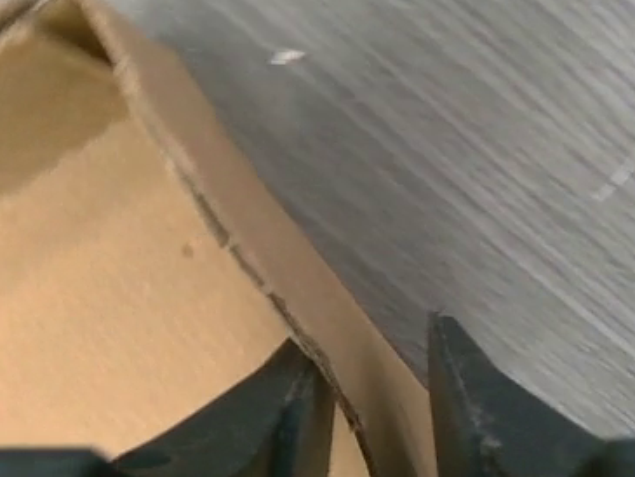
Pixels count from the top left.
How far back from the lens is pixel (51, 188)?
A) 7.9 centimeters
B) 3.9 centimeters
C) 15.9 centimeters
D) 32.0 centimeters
C
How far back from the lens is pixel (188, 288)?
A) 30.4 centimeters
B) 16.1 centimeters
B
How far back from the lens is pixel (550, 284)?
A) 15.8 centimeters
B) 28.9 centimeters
A
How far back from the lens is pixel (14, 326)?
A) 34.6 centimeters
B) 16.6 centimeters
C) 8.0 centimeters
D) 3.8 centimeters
B
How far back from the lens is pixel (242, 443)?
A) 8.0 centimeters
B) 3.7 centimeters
A
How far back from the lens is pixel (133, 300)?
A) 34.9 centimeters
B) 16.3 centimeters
B
